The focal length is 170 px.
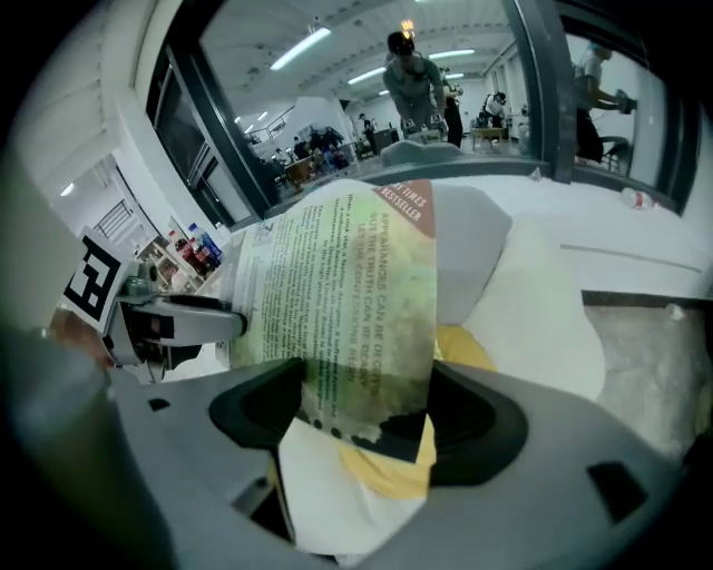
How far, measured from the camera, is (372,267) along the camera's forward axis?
0.092 meters

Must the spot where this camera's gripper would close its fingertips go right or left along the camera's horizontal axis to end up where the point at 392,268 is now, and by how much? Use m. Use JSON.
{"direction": "right", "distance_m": 0.023}

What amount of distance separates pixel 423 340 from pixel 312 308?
6.7 centimetres

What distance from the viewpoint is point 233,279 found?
0.135m

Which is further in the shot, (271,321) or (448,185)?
(448,185)

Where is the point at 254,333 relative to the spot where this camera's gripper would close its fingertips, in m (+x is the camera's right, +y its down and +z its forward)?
(-0.079, -0.010, 0.011)

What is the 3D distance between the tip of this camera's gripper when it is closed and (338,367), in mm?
17

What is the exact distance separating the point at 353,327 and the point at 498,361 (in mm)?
329

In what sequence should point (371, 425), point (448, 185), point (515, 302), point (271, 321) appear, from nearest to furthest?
point (371, 425)
point (271, 321)
point (515, 302)
point (448, 185)

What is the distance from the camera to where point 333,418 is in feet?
0.287

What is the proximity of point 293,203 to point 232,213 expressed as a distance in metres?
1.235

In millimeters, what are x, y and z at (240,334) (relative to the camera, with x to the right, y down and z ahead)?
(-105, 47, 122)

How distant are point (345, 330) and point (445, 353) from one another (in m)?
0.328

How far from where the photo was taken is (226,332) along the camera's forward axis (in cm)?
11.6

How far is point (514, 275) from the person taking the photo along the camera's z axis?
0.824 feet

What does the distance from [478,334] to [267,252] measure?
0.399 meters

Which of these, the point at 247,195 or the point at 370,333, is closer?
the point at 370,333

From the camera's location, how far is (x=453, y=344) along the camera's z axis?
0.328 meters

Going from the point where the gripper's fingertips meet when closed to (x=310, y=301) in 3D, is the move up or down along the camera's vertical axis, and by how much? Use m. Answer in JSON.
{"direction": "up", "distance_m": 0.040}

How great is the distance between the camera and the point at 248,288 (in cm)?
12.5

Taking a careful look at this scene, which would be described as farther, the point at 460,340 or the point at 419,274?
the point at 460,340

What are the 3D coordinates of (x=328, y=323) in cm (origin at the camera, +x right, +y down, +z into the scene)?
(-2.0, 2.6, 9.7)

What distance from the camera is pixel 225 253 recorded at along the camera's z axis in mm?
147

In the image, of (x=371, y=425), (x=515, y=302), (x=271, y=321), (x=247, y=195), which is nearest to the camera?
(x=371, y=425)

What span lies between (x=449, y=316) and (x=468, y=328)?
53 mm

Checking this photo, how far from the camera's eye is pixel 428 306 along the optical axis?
78 millimetres

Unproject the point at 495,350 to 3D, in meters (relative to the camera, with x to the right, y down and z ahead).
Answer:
(0.258, 0.135, 0.259)
